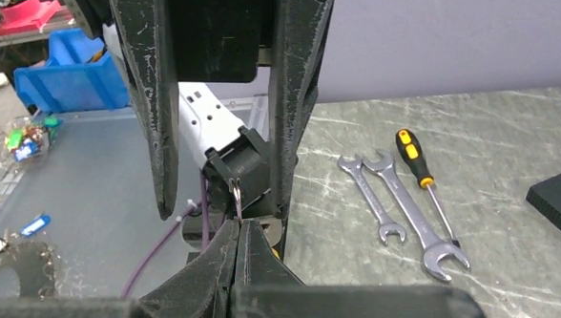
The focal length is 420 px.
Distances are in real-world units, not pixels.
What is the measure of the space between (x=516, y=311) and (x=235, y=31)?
1.412 ft

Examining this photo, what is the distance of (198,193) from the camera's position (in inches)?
24.58

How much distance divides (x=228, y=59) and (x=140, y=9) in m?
0.057

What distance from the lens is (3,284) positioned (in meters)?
0.561

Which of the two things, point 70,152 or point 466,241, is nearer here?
point 466,241

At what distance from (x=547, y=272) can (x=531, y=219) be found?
74mm

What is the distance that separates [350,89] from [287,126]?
62.6 cm

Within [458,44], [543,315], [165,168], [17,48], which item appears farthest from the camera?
[17,48]

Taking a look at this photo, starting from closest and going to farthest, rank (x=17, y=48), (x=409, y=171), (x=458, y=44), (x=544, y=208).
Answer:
(x=544, y=208) < (x=409, y=171) < (x=458, y=44) < (x=17, y=48)

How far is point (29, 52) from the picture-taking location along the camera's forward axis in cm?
126.0

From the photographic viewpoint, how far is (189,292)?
8.1cm

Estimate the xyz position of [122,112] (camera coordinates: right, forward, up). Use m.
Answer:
(-0.322, 0.830, 0.095)

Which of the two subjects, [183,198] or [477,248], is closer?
[477,248]

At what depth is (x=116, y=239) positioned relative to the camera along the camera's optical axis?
59.1 cm

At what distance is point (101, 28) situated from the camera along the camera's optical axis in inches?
17.81

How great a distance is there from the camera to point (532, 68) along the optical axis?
69.1 centimetres

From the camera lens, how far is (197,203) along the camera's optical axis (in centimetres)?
61.0

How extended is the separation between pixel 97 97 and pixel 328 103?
462mm

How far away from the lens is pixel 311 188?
60.7 centimetres

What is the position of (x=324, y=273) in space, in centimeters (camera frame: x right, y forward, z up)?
(5.3, 50.3, -14.0)

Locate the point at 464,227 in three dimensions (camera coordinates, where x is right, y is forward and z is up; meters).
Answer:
(0.226, 0.520, -0.085)

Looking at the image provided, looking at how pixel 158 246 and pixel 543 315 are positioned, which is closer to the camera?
pixel 543 315

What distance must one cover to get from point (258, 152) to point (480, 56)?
0.435m
